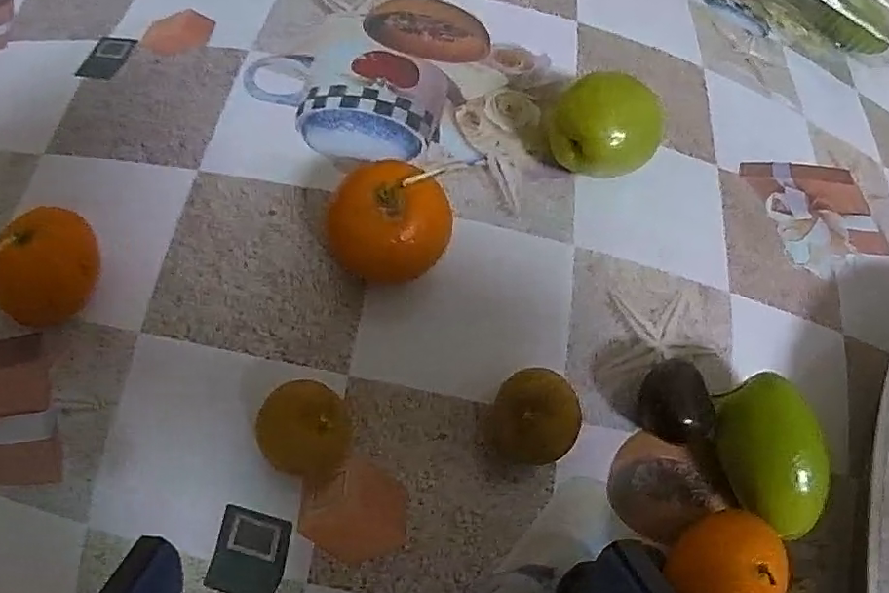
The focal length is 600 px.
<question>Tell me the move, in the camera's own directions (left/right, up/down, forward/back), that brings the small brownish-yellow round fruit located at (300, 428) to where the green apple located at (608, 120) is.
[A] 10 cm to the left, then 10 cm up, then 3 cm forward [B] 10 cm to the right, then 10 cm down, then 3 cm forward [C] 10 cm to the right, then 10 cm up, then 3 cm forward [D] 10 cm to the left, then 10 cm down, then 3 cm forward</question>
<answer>C</answer>
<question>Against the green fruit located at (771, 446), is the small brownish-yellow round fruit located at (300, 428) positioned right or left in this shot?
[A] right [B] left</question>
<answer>B</answer>
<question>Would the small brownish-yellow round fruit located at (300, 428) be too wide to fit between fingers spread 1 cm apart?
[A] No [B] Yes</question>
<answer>B</answer>
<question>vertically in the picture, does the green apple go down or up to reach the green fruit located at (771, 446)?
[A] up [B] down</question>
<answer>B</answer>
